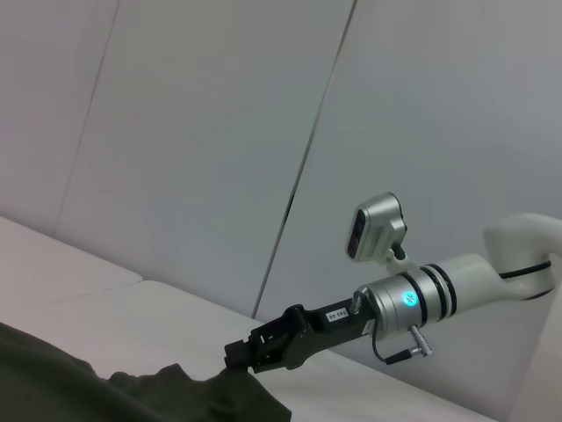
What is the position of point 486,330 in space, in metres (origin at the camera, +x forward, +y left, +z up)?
(0.749, -0.293, -0.160)

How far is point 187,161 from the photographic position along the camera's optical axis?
2.847 feet

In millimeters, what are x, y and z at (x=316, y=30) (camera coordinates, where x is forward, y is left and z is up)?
(803, -61, 275)

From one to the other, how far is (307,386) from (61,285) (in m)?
0.35

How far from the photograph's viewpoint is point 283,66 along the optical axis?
0.82 m

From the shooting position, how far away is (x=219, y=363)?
620 mm

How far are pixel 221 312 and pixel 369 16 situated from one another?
0.49 metres

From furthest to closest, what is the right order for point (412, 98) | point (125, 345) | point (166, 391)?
point (412, 98), point (125, 345), point (166, 391)

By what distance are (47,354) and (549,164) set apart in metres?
0.65

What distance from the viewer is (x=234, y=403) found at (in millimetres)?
502

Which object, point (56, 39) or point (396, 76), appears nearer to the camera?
point (396, 76)

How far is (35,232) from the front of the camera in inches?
36.72

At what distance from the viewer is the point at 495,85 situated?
0.74 meters

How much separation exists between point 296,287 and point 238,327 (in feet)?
0.38

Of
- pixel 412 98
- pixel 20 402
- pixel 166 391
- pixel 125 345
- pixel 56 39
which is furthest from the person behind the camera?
pixel 56 39

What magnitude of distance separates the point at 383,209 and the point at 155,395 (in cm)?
29.5

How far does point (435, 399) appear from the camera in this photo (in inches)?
28.79

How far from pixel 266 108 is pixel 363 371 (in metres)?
0.41

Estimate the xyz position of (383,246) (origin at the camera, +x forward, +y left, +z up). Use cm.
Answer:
(59.9, -12.1, -3.6)

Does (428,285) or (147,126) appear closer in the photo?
(428,285)

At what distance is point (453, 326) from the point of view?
0.76 meters

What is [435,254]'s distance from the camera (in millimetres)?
769

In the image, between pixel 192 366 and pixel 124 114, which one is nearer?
pixel 192 366
